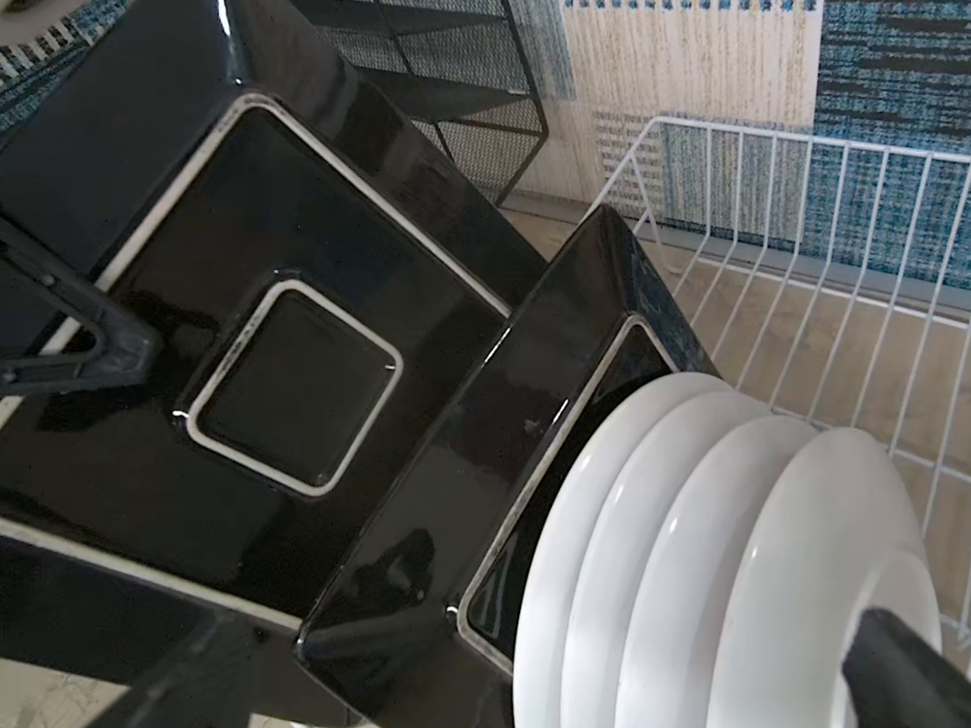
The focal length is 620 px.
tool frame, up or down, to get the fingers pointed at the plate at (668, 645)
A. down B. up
A
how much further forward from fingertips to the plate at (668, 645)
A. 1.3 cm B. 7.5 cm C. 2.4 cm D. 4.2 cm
B
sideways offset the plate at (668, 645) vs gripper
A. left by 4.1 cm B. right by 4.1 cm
B
